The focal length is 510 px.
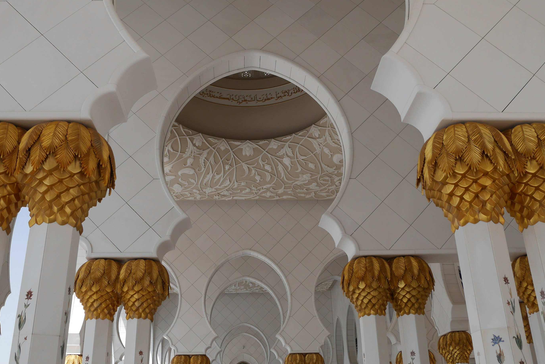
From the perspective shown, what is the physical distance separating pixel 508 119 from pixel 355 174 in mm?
2431

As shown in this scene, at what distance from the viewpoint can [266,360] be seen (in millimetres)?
18254

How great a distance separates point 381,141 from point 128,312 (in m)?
3.17

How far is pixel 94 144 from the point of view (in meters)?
2.84

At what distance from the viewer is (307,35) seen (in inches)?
227

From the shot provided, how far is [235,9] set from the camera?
5854mm

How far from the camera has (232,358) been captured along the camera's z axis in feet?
66.7

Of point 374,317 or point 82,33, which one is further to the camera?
point 374,317

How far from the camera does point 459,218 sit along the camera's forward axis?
9.23 feet

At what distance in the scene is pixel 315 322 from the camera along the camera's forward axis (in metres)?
9.13

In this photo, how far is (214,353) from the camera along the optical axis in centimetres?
1257

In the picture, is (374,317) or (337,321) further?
(337,321)

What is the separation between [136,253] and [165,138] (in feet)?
4.05

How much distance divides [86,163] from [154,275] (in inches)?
96.8

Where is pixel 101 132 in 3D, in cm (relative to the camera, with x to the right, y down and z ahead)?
(-105, -30, 307)

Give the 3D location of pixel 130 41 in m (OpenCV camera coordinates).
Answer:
(-0.84, -0.83, 2.96)

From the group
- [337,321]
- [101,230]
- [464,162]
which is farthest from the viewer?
[337,321]

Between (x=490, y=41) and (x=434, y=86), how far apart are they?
1.64 ft

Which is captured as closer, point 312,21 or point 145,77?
point 145,77

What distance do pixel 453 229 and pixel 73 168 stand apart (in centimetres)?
214

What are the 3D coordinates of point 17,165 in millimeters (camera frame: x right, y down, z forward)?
(-1371, -87, 2698)

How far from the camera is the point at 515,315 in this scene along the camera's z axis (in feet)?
8.38

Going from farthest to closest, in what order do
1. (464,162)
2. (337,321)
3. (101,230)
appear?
(337,321) → (101,230) → (464,162)
